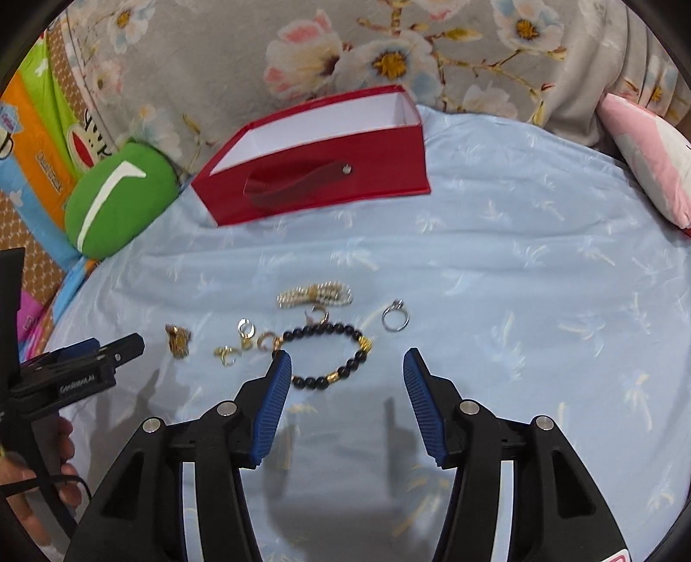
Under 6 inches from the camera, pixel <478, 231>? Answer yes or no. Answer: No.
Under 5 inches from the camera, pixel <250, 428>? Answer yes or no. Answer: Yes.
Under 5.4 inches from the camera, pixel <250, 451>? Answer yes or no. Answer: Yes.
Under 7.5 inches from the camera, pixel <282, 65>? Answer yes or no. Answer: No.
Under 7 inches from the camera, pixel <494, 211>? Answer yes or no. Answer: No.
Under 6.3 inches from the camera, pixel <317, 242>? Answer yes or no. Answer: No.
